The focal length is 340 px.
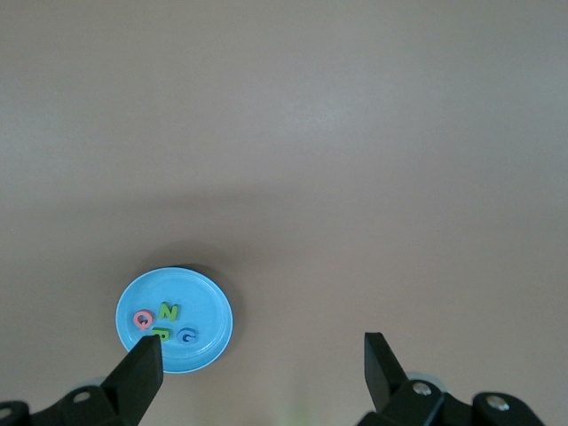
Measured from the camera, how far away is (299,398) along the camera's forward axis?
0.66 metres

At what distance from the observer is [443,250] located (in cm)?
61.3

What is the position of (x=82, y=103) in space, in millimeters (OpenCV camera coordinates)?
(-322, -175, 537)

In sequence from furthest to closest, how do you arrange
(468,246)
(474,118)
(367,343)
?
(468,246) → (474,118) → (367,343)

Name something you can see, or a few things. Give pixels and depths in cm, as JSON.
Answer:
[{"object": "blue plate", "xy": [211, 310], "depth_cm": 60.8}]

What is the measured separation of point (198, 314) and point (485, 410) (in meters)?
0.57

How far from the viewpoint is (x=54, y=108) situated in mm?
536

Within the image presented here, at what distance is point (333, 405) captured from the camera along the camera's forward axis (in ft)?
2.17

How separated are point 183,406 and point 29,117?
1.872 ft

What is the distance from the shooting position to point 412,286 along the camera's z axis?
0.62 metres

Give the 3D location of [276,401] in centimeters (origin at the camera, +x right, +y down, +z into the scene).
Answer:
(-1.8, 35.9, 65.5)

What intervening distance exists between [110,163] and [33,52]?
19.5 centimetres

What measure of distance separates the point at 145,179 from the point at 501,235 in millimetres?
629

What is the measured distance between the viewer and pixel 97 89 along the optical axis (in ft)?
1.75

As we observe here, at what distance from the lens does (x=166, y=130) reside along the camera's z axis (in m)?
0.55

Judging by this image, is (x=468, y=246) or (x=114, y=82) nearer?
(x=114, y=82)

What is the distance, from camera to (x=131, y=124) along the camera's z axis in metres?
0.55

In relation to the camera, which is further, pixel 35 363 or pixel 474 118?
pixel 35 363
